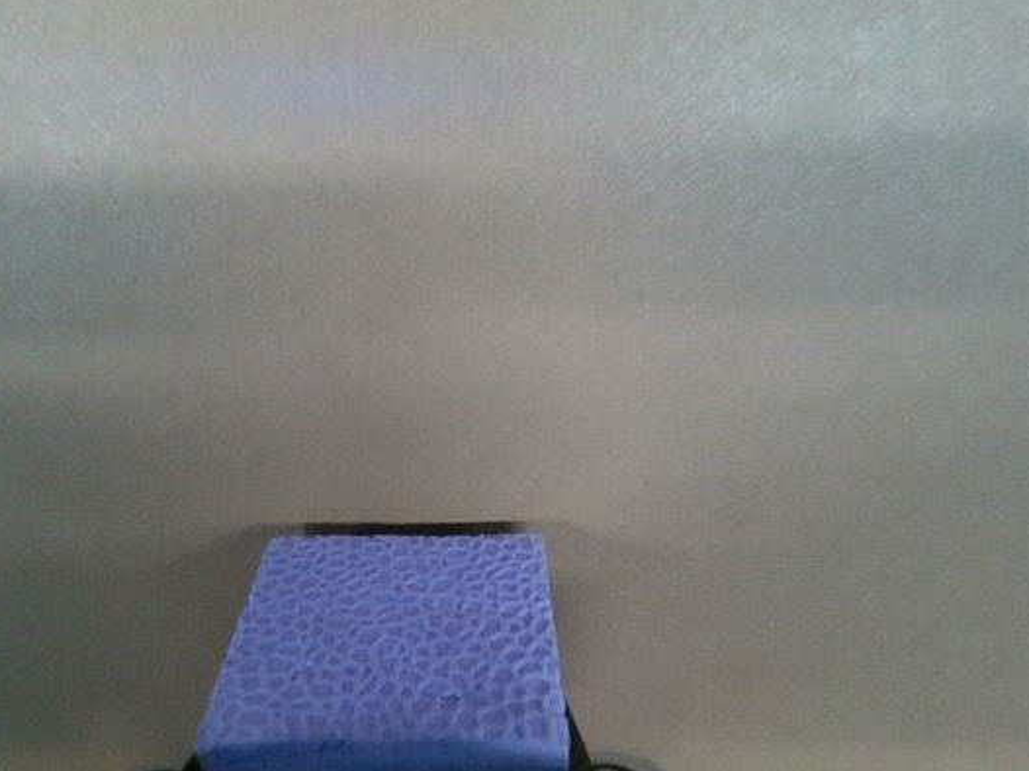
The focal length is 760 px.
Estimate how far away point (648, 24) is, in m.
0.140
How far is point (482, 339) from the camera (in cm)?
16.0
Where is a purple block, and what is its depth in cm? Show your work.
Location: (384, 742)
Edges: (208, 714), (564, 714)
Size in the image = 564 − 208 = 356 px
Physical size ≈ 5.6 cm
Depth = focal length × physical size ÷ size in the image = 760 × 5.6 ÷ 356 = 12.0 cm
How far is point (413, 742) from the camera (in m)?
0.114
